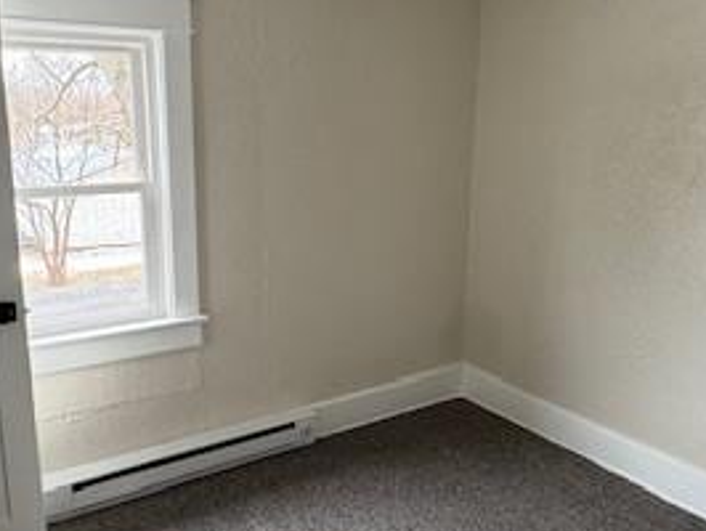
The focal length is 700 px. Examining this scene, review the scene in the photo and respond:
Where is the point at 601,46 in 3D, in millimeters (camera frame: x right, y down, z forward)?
(1046, -921, 2960)

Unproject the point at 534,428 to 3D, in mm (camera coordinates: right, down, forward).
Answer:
(903, 812, 3465)

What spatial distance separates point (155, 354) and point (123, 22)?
4.24ft

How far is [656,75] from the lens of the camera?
2761 mm

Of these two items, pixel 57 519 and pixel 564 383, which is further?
pixel 564 383

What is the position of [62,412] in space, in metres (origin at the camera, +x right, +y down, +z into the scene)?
(-1.13, 0.57, 2.71)

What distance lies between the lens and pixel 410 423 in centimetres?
356

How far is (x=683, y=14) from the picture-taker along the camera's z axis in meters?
2.64

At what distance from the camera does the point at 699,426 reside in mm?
2758

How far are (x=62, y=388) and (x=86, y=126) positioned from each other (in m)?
1.01

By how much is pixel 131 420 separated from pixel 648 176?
2340 millimetres

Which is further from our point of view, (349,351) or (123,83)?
(349,351)

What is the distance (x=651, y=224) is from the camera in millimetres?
2855

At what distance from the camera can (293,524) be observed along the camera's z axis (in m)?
2.67

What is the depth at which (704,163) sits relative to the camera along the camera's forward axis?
264 cm

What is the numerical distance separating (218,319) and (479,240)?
1464mm

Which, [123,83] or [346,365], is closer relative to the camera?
[123,83]

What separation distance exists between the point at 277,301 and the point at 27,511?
131 centimetres

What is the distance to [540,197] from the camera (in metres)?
3.33

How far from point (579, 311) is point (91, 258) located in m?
2.13

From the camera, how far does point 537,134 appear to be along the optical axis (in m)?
3.30
